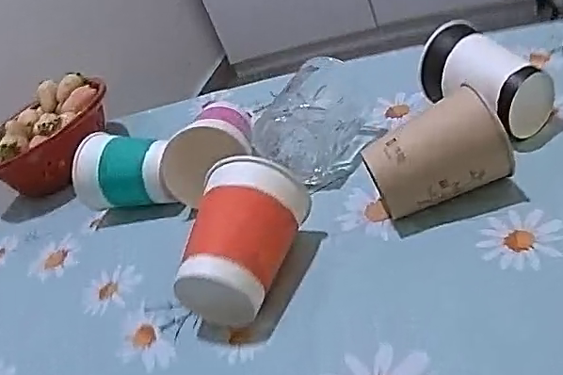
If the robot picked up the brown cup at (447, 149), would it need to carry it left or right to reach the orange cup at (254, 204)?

left

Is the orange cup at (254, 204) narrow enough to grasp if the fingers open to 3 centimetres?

no

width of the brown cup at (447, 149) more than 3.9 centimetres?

yes

